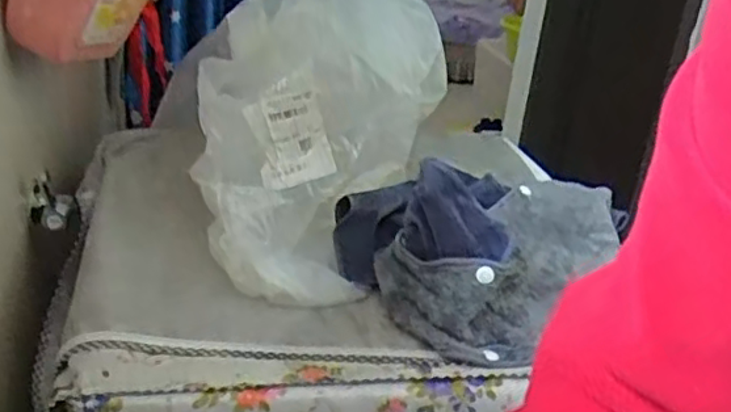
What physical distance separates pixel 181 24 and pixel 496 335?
0.912 meters

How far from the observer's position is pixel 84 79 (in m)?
1.089

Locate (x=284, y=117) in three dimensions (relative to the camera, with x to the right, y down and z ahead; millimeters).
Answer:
(-74, -80, 698)

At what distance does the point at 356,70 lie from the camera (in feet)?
2.264

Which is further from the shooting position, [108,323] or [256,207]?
[256,207]

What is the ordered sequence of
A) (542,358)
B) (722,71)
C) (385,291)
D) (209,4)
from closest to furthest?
(722,71) → (542,358) → (385,291) → (209,4)

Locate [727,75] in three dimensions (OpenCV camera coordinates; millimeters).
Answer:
(129, -46, 279)

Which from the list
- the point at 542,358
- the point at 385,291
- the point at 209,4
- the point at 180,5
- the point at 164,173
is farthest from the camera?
the point at 209,4

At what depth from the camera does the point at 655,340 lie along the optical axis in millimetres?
329

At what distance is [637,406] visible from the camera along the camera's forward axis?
0.336 m

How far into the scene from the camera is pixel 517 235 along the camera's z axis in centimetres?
74.5

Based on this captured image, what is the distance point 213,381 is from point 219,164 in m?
0.230

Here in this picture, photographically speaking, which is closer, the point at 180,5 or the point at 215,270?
the point at 215,270

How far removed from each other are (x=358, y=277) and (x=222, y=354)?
176mm

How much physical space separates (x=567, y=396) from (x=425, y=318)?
0.274 metres

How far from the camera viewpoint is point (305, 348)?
2.021 ft

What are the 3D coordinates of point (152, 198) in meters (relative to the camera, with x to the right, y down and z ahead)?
(-0.233, -0.008, 0.833)

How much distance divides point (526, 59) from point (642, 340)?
2484mm

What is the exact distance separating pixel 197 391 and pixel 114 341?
0.090 m

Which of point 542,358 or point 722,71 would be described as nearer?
point 722,71

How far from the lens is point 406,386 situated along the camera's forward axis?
0.583 m

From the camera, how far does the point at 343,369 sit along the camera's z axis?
0.597 meters

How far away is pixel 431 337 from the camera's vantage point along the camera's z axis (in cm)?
62.9
